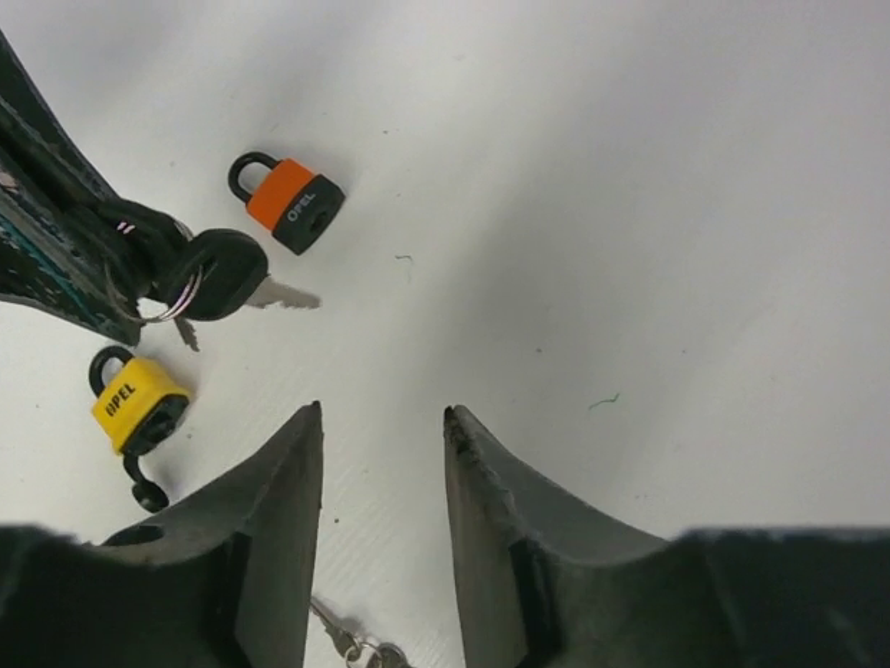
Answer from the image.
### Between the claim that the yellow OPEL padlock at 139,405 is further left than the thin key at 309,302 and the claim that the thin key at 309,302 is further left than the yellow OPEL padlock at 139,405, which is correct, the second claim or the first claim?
the first claim

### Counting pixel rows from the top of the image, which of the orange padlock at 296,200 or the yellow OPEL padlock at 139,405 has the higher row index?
the yellow OPEL padlock

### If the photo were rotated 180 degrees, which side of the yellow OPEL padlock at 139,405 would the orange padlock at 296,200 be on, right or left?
left

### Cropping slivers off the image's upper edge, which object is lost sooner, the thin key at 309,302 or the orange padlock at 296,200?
the orange padlock

